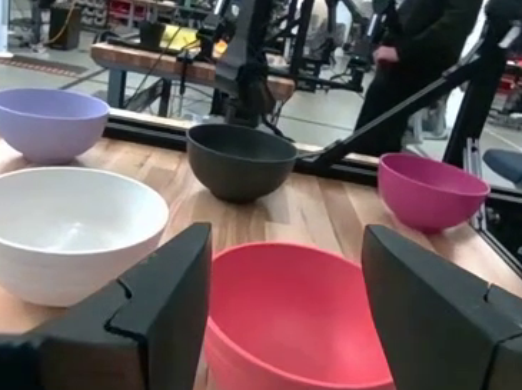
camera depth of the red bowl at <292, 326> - 14.7in
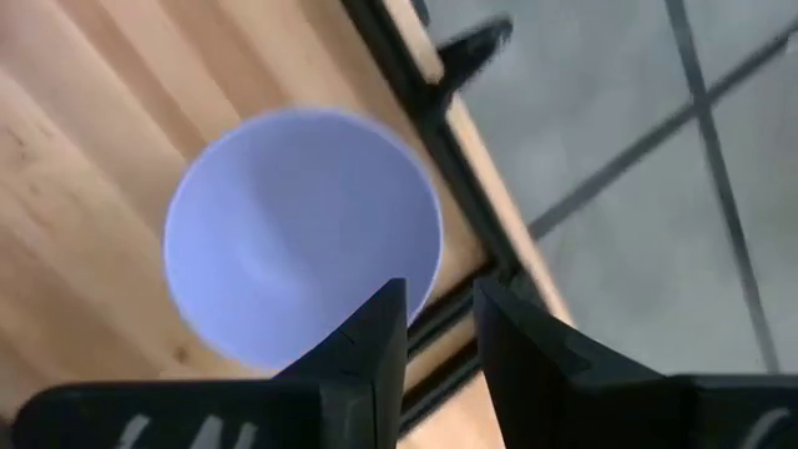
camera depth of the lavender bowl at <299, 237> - 10.9in
